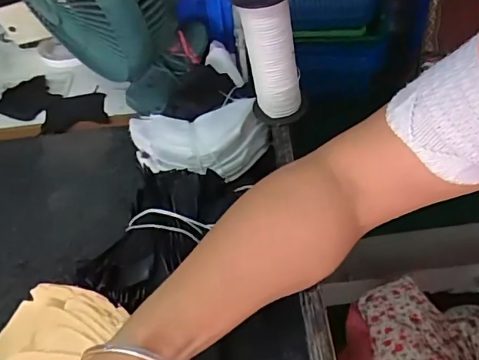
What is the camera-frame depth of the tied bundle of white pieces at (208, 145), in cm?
54.3
